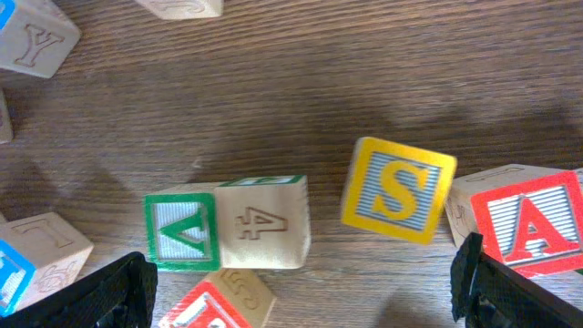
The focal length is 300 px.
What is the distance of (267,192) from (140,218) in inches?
3.25

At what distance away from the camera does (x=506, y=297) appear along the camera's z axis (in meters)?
0.070

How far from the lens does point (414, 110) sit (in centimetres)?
12.4

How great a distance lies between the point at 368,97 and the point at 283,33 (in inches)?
1.84

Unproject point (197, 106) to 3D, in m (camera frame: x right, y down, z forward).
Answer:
(-0.043, -0.027, 0.140)

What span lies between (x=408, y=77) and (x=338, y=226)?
7.0cm

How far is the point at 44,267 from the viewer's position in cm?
12.7

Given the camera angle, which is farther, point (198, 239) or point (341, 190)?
point (341, 190)

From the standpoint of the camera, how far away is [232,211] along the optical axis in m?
0.107

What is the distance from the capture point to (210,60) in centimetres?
13.7

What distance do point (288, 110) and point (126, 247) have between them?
0.109 meters

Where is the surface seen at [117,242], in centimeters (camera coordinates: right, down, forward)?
(-8.9, 4.1, 15.2)

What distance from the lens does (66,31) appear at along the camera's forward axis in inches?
5.49

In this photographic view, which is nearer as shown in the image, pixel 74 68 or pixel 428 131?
pixel 428 131

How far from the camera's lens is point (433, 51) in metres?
0.121

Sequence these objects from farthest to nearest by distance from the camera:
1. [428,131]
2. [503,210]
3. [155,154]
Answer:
[155,154]
[428,131]
[503,210]

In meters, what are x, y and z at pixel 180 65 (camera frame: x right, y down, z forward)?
(-0.051, -0.046, 0.140)

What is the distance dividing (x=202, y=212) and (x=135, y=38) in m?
0.096

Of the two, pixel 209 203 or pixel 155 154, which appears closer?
pixel 209 203

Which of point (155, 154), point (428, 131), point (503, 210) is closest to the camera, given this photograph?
point (503, 210)

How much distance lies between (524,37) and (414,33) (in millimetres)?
42

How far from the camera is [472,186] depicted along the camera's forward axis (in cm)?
10.2

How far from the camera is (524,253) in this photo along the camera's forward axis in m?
0.092
